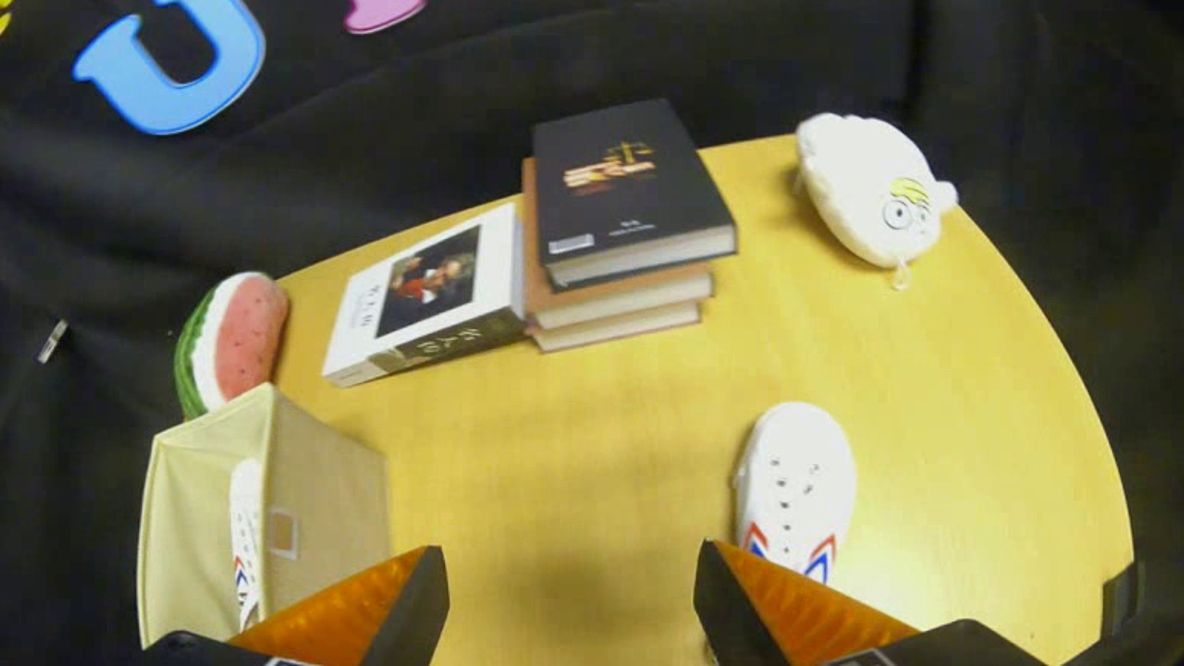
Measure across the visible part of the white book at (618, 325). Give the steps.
Physical span ≈ 16.1 cm
Edges: (535, 342), (698, 310)
Apparent span = √((698 - 535)² + (342 - 310)²) = 166 px
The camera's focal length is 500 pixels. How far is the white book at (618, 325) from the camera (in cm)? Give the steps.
Distance = focal length · physical span / apparent span = 500 · 16.1 / 166 = 48.5 cm
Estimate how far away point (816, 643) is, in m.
0.081
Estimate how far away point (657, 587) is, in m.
0.341
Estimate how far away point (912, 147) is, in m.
0.371
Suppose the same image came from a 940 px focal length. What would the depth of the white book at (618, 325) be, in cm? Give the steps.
Distance = focal length · physical span / apparent span = 940 · 16.1 / 166 = 91.2 cm
